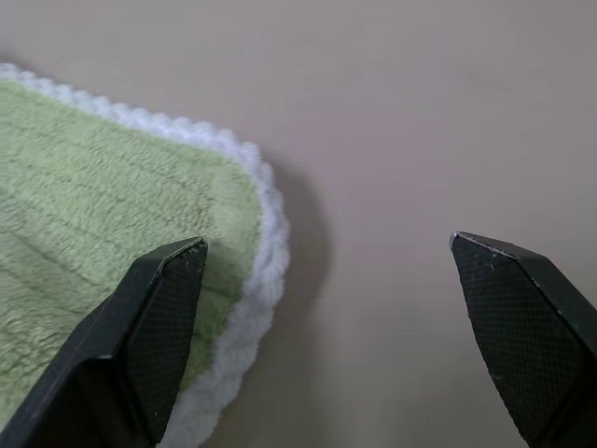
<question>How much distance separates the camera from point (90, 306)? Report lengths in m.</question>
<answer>0.090</answer>
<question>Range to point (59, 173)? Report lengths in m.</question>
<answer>0.111</answer>
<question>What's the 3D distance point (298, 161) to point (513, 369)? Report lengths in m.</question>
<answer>0.090</answer>
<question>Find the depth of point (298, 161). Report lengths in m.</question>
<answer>0.134</answer>
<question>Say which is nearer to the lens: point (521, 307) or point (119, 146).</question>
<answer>point (521, 307)</answer>
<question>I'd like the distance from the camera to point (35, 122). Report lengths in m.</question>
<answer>0.123</answer>
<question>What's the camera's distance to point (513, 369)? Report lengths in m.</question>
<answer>0.072</answer>
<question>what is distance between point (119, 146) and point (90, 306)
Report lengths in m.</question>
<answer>0.053</answer>
